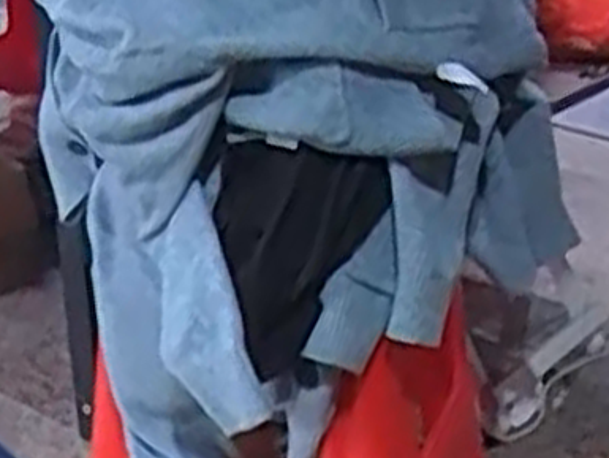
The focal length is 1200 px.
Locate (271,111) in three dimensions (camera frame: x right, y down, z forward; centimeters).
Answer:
(-2.9, -10.3, 105.2)

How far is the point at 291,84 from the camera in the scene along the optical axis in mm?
1033

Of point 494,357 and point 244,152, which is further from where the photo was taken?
point 494,357

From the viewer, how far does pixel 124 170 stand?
1077mm

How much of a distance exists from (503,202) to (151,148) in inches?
15.79

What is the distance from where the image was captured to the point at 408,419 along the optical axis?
117.2 centimetres

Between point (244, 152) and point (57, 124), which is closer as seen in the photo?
point (244, 152)

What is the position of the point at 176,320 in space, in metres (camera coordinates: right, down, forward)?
(-0.116, 0.083, 1.099)

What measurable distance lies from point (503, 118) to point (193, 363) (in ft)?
1.345

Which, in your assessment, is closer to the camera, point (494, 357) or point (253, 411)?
point (253, 411)

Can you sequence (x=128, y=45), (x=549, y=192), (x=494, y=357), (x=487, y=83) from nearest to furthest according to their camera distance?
(x=128, y=45) → (x=487, y=83) → (x=549, y=192) → (x=494, y=357)

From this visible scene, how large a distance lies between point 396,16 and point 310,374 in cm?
34.9

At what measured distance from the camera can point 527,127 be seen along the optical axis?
1.229 m

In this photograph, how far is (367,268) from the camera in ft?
3.679

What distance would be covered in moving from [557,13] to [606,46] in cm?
6.8

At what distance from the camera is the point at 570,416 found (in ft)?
5.536

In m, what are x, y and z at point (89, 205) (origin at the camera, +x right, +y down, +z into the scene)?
(-0.211, -0.024, 1.182)

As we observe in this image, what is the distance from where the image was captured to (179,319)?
1093 mm

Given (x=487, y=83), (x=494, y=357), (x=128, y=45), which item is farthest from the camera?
(x=494, y=357)

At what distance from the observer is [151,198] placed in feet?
3.580

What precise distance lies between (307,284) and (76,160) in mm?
276

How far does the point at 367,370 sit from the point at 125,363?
25.1 centimetres

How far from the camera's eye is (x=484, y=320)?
1.886 metres
